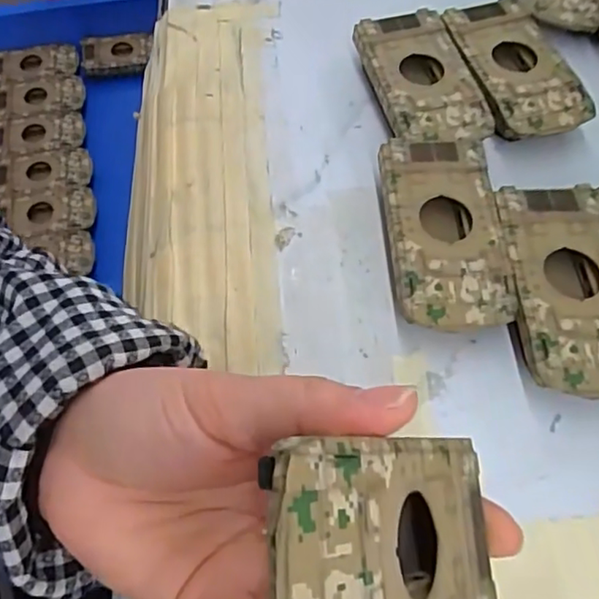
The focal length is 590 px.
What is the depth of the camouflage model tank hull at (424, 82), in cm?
33.4
